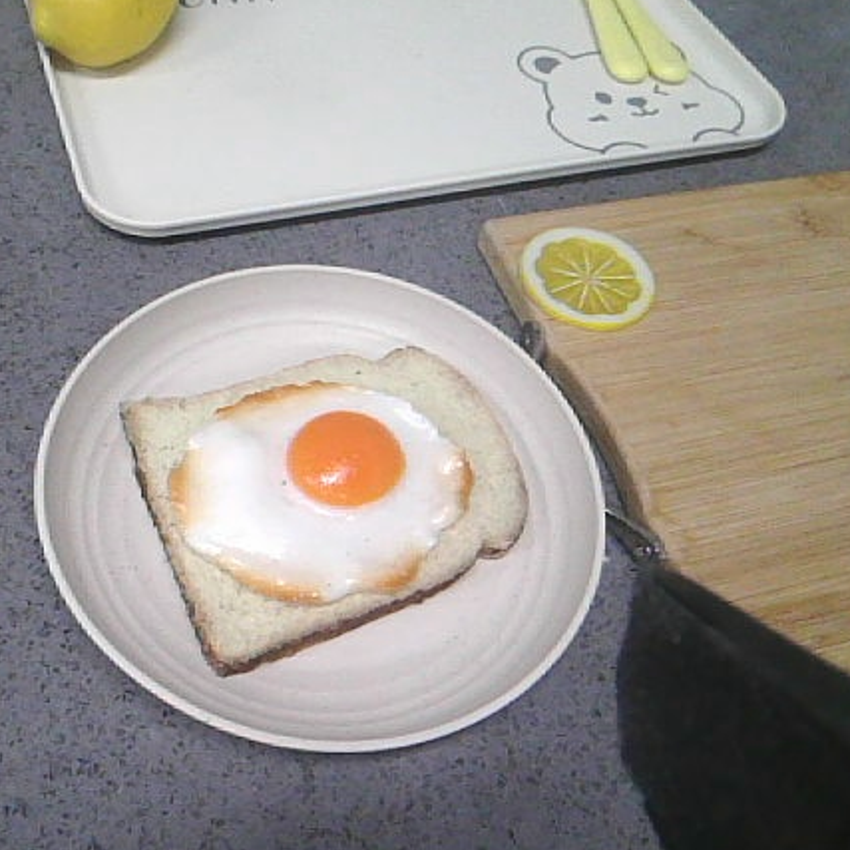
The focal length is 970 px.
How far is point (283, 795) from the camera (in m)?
0.300
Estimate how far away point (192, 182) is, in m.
0.462
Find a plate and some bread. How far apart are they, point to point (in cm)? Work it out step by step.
Plate: at (421, 673), depth: about 32.2 cm
Bread: at (247, 628), depth: about 31.3 cm
Offset across the image: about 5.9 cm
Depth offset = 32.2 - 31.3 = 0.9 cm
Distance = sqrt(offset across the image^2 + depth offset^2) = sqrt(5.9^2 + 0.9^2) = 6.0 cm
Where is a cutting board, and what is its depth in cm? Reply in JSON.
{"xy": [761, 415], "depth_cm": 39.4}
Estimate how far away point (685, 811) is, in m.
0.091
